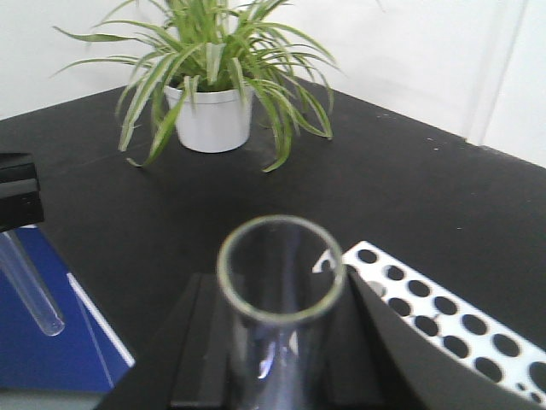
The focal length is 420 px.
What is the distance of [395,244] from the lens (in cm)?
61.4

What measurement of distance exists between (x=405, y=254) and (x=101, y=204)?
0.471 m

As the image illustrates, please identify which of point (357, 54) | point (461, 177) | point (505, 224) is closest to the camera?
point (505, 224)

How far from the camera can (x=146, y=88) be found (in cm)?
61.5

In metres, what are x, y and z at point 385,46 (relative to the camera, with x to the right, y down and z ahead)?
(0.241, -0.320, 0.935)

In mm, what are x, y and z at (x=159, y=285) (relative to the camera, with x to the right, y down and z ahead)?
(-147, 119, 538)

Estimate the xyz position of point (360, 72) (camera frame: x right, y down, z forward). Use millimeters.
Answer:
(202, -284, 1008)

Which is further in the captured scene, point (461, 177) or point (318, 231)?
point (461, 177)

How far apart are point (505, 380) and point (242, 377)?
0.343m

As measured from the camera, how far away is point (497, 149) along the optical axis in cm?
84.3

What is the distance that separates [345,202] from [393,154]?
19.4cm

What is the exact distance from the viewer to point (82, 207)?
2.185 ft

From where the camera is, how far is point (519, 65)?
2.482 feet

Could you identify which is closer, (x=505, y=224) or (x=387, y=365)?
(x=387, y=365)

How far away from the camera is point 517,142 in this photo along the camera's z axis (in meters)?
0.812

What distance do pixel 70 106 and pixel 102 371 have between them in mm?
656

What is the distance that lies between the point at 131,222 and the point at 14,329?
1.921 feet

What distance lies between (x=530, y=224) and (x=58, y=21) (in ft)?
3.228

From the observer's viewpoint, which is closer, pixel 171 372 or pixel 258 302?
pixel 171 372

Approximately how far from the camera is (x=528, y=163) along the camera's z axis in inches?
31.71

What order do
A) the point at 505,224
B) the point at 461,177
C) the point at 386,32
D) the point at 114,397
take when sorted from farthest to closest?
the point at 386,32 > the point at 461,177 > the point at 505,224 > the point at 114,397

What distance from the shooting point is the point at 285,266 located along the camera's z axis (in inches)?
4.26

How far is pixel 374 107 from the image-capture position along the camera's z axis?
1.002 meters
